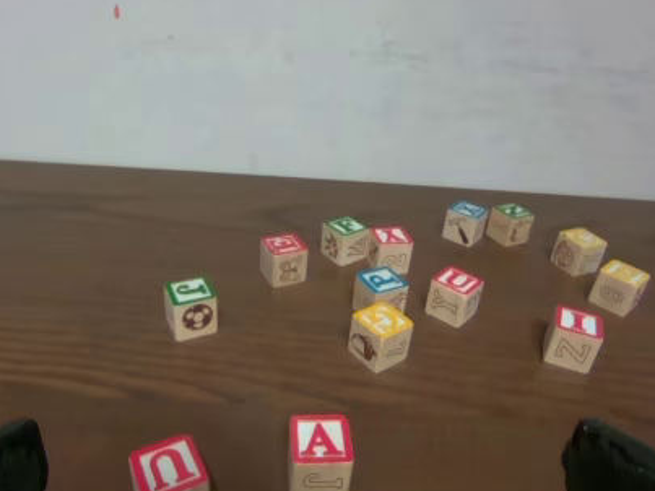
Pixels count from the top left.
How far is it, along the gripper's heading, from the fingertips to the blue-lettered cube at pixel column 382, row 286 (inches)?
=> 10.3 in
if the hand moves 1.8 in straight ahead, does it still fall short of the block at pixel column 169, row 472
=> yes
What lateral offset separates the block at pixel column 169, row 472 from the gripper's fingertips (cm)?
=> left by 6.0 cm
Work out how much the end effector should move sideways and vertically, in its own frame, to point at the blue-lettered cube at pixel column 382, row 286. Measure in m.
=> right by 0.058 m, down by 0.109 m
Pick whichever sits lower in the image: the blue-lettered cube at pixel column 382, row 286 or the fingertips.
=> the fingertips
